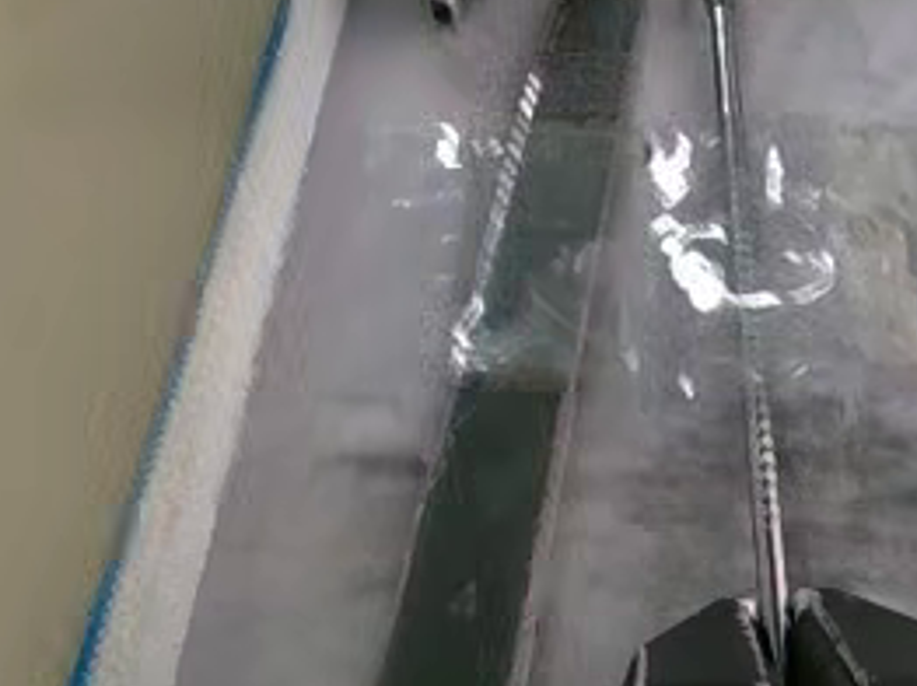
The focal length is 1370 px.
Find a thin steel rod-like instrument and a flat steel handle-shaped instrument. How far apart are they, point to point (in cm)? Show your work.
Thin steel rod-like instrument: at (754, 390), depth: about 11.6 cm
Flat steel handle-shaped instrument: at (502, 418), depth: about 11.6 cm
Gap across the image: about 2.1 cm
Depth gap = 11.6 - 11.6 = 0.0 cm
Distance = sqrt(gap across the image^2 + depth gap^2) = sqrt(2.1^2 + 0.0^2) = 2.1 cm
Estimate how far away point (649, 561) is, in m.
0.109
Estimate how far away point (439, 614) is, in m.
0.107
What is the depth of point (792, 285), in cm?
12.2
